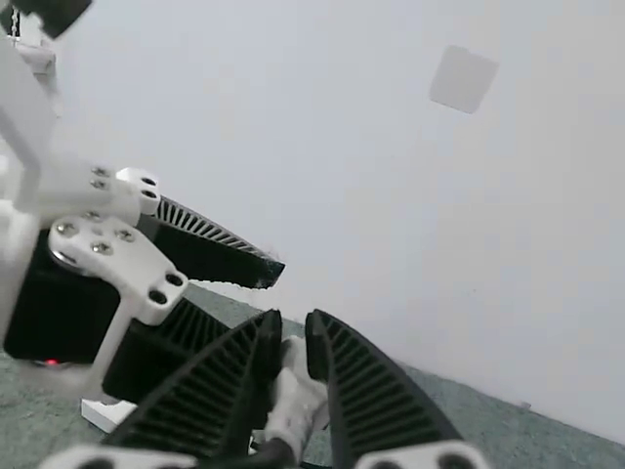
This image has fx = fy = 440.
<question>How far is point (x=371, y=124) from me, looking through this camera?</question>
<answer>50.6 centimeters</answer>
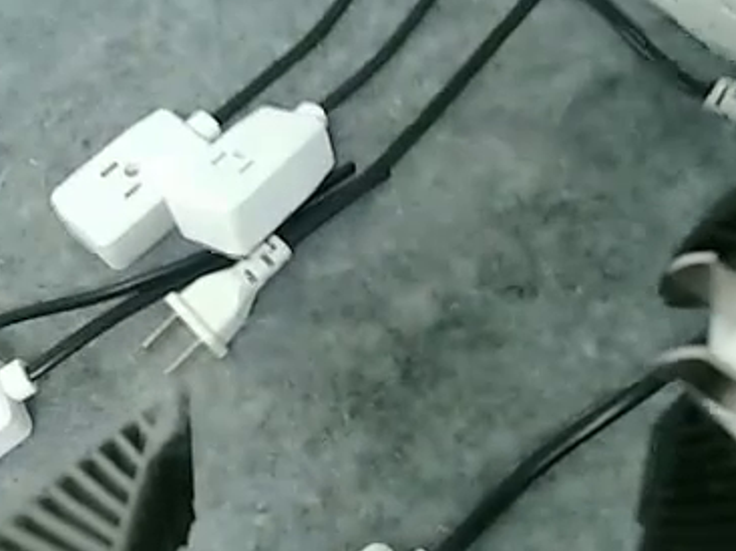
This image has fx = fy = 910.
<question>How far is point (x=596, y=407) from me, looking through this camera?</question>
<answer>25.2 centimeters</answer>
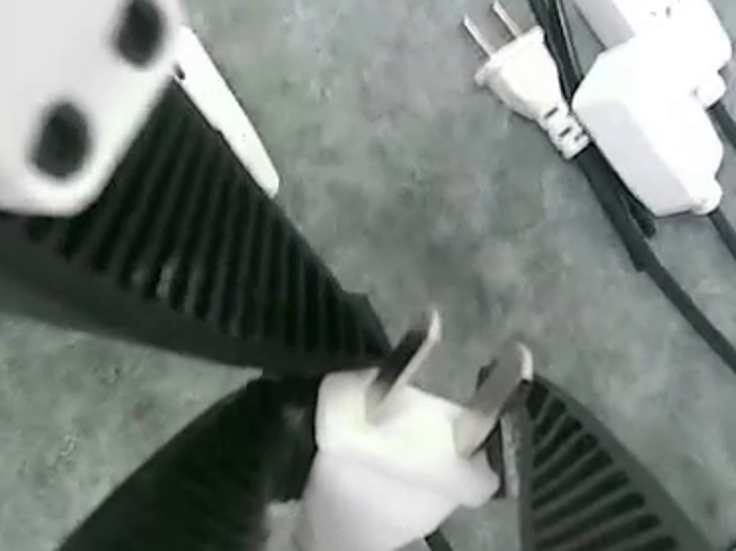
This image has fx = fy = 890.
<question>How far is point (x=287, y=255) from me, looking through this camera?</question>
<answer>9.1 centimeters</answer>
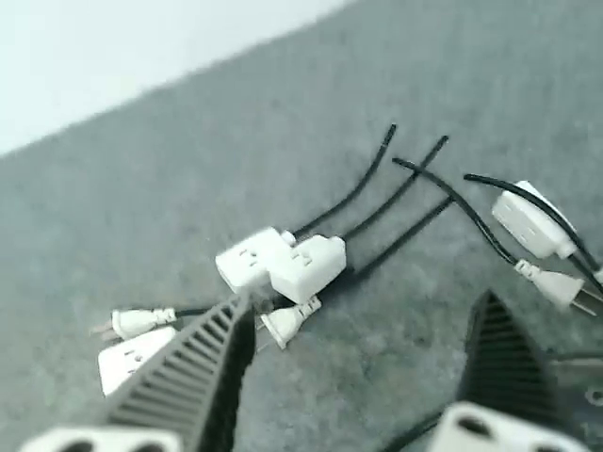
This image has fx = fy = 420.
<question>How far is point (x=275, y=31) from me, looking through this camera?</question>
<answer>38.2 centimeters</answer>
